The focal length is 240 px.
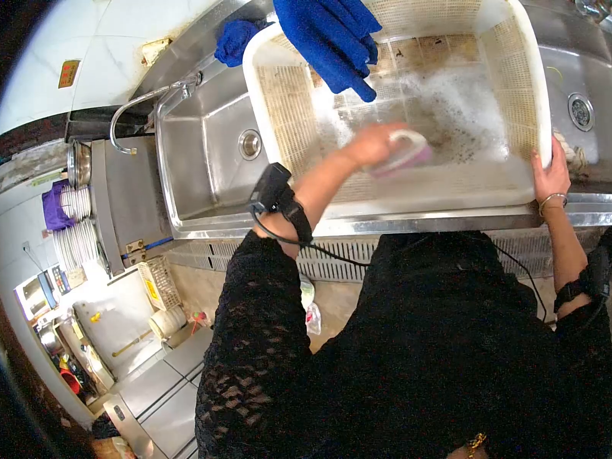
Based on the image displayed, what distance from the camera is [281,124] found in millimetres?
485

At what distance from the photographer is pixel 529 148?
0.266m

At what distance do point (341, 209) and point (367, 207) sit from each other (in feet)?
0.177

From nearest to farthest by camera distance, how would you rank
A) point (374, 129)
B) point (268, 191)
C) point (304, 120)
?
point (268, 191), point (374, 129), point (304, 120)

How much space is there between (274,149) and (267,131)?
0.042 metres

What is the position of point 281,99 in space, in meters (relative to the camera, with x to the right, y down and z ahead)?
(-0.064, -0.294, 0.477)

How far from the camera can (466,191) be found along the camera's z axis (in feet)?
1.199

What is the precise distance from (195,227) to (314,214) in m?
0.664

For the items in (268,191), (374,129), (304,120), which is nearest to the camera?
(268,191)

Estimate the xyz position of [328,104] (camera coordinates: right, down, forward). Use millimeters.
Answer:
(48, -318, 540)

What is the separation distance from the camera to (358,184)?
510mm

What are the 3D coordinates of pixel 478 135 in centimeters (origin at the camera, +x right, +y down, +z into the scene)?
(36.5, -20.7, 38.1)

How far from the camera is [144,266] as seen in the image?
2.854 metres

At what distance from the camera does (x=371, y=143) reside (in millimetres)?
359

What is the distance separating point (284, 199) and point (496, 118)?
0.482 m

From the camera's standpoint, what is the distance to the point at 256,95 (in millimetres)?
428

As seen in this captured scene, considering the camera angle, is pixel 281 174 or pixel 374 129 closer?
pixel 281 174

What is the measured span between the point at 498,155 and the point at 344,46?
1.356 feet

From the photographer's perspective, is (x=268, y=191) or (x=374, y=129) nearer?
(x=268, y=191)

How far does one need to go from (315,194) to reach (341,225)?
6.97 inches

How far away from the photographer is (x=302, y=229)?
317 millimetres

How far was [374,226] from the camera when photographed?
1.473ft
